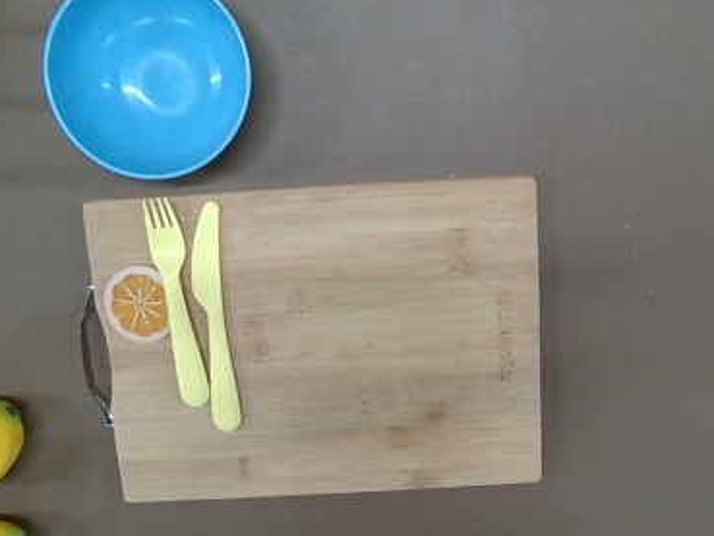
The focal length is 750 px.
What distance is the point at (x=538, y=415) from the camera at? Use a full sentence. Answer: Seen from the camera, the point at (x=538, y=415) lies at a depth of 22.1 inches.
Check whether the distance from the camera to the point at (x=70, y=76) is below 31 inches. Answer: Yes
Is the point at (x=351, y=138) nearer than 11 inches to the camera or not? Answer: No
Tell me the distance from the camera to the point at (x=701, y=219). Use a full sentence. Answer: The z-distance from the camera to the point at (x=701, y=219) is 21.4 inches.
In this picture, how far from the camera is the point at (x=80, y=200)? Use a full sentence. Answer: The point at (x=80, y=200) appears at a camera distance of 22.2 inches.
